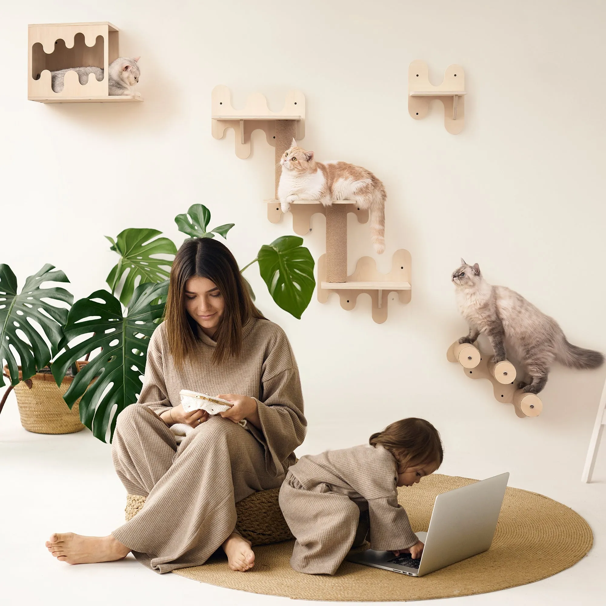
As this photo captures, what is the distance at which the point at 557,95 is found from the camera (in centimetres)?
308

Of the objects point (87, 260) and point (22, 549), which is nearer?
point (22, 549)

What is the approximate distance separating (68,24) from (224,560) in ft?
7.80

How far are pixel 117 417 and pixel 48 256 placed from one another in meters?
1.43

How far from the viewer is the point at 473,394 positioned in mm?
3236

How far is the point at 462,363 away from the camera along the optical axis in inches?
122

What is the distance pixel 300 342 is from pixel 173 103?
120 cm

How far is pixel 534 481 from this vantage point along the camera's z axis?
269 centimetres

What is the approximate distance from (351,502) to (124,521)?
80 centimetres

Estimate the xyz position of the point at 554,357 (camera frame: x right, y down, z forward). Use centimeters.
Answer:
(107, 23, 312)

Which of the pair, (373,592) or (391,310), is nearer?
(373,592)

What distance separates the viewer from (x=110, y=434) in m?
2.69

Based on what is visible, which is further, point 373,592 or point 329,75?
point 329,75

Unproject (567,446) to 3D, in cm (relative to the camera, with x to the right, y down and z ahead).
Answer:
(112, 61, 310)

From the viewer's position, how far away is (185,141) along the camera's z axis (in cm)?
325

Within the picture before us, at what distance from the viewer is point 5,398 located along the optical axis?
319 cm

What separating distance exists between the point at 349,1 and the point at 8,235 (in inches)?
73.3

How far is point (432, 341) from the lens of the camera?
3234mm

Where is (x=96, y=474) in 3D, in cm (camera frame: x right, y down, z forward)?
(-76, 63, 269)

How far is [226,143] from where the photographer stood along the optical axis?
323 cm

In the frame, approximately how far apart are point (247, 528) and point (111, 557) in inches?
13.9
